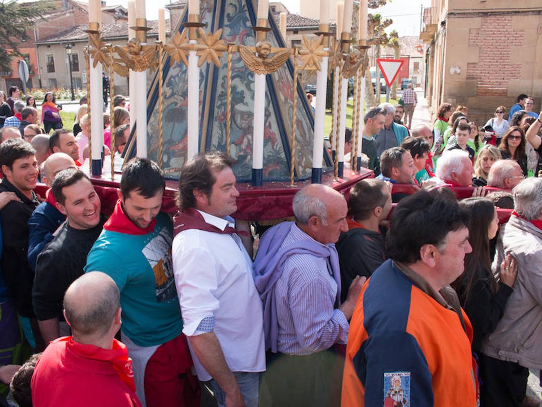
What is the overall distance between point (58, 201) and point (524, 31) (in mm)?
15894

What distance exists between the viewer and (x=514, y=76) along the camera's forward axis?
49.4ft

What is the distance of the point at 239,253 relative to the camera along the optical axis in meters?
2.45

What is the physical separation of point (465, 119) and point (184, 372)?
244 inches

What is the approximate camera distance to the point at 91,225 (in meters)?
2.70

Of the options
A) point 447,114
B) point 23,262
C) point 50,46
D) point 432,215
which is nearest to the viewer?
point 432,215

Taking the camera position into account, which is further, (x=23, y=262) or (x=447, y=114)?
(x=447, y=114)

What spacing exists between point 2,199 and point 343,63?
229 cm

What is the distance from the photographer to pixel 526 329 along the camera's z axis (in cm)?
295

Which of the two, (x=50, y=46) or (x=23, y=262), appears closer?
(x=23, y=262)

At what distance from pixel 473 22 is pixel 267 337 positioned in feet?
49.6

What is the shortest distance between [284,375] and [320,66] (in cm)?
178

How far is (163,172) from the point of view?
9.96 ft

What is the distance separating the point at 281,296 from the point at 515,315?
1.51m

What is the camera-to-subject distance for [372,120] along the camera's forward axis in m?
6.17

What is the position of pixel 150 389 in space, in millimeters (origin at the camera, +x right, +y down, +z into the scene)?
(-641, 987, 2594)

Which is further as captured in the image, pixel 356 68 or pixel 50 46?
pixel 50 46

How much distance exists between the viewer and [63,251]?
2584mm

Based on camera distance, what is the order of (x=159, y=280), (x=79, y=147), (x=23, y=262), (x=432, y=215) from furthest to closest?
(x=79, y=147)
(x=23, y=262)
(x=159, y=280)
(x=432, y=215)

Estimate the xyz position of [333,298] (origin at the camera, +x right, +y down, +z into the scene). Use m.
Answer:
(0.32, 0.49, 2.50)

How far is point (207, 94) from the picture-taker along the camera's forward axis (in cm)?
300

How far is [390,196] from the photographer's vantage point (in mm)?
3118

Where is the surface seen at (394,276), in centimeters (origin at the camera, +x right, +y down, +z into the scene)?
(49, 29, 191)
